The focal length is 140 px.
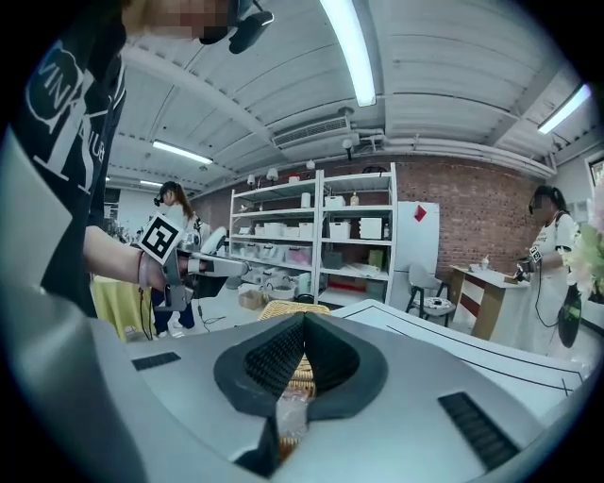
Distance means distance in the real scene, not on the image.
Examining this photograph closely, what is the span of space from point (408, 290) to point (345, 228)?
1108mm

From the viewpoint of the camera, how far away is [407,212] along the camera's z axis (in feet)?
4.772

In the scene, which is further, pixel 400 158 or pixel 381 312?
pixel 400 158

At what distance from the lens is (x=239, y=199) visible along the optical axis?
10.559 ft

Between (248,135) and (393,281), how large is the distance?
119.54 inches

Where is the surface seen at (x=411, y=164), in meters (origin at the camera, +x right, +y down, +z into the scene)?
(1.761, -1.289, 1.854)

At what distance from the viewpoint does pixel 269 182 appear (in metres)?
2.982

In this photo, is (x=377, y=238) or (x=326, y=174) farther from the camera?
(x=326, y=174)

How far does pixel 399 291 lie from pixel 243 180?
4047 millimetres

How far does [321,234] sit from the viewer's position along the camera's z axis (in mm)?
1946

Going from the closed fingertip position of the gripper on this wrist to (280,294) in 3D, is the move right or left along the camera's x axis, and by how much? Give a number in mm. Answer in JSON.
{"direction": "left", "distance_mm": 292}

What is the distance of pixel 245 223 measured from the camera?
127.57 inches

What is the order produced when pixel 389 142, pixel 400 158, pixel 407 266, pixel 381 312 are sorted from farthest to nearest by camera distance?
pixel 400 158 → pixel 389 142 → pixel 407 266 → pixel 381 312

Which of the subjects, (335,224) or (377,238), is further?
(335,224)

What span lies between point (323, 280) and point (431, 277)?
1541mm

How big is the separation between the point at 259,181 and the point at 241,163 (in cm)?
114.0

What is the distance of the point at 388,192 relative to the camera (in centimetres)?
201.2

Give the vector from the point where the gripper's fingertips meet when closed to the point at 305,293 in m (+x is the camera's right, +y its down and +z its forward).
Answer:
(0.009, 0.658, 1.800)

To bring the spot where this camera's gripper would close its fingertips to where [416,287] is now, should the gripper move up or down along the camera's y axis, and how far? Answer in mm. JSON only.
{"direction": "down", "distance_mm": 371}

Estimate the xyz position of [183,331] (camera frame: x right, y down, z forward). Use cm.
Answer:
(-150.3, 110.2, 126.7)

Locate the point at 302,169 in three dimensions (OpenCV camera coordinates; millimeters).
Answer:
(-55, -1489, 2704)

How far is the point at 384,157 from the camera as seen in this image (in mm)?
2046

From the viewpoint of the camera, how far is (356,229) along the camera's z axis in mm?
2244

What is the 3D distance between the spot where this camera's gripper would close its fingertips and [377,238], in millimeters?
1756

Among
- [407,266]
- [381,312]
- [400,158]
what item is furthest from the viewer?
[400,158]

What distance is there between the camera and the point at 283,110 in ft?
5.343

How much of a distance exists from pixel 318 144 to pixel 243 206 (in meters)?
1.868
